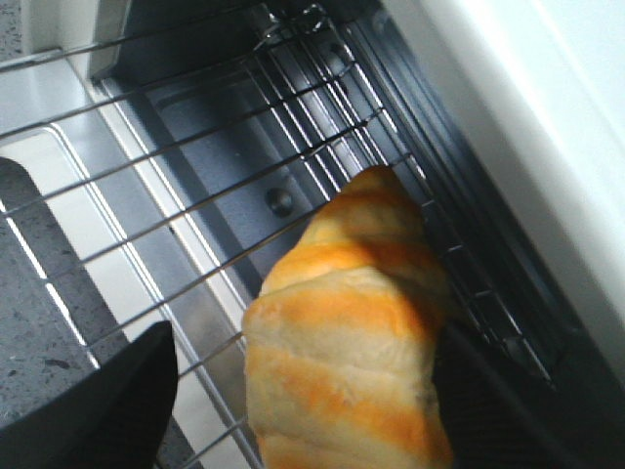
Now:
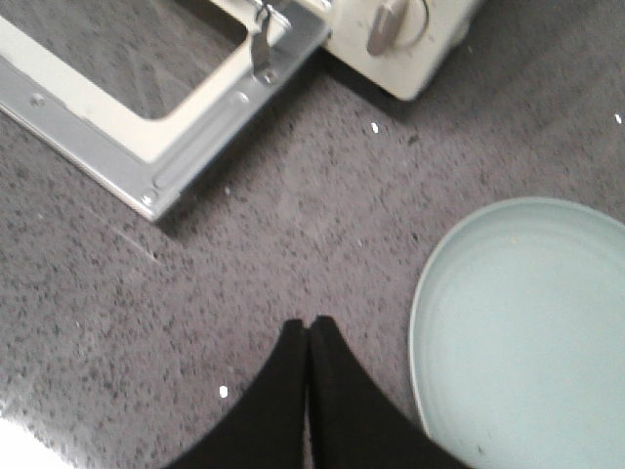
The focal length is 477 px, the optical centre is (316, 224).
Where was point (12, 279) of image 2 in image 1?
out of view
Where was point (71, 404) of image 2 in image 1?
out of view
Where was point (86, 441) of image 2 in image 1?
out of view
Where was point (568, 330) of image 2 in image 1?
out of view
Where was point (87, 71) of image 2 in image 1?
out of view
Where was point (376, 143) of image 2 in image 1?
out of view
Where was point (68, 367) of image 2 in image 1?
out of view
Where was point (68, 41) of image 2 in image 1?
out of view
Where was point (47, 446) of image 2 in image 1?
out of view
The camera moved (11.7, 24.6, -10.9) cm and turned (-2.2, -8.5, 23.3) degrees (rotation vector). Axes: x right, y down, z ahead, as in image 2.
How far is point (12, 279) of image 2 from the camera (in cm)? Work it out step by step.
Match in image 1: out of view, so can't triangulate
Estimated depth ~ 23.8 cm
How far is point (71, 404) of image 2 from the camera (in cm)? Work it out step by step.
Match in image 1: out of view, so can't triangulate
Estimated depth ~ 22.2 cm
